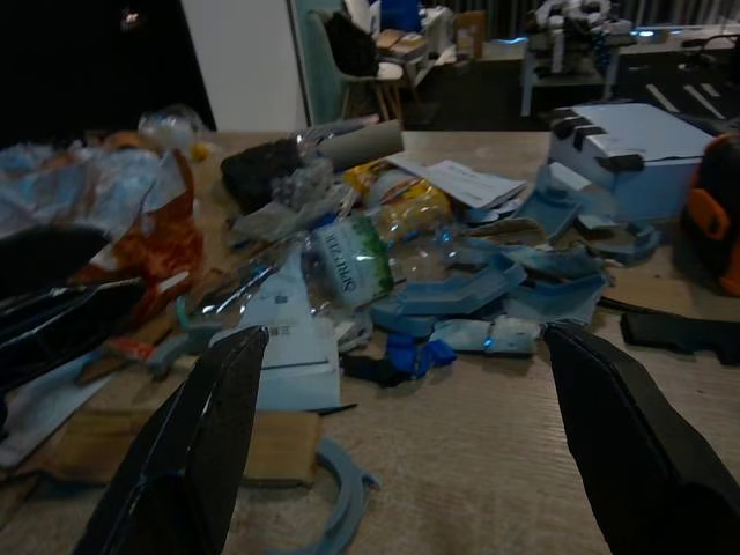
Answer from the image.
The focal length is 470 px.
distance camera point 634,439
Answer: Approx. 7.1 cm.
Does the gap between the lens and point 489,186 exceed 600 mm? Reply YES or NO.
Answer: NO.
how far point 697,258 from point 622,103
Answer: Approx. 23.1 cm.
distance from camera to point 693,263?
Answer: Approx. 33.6 cm.
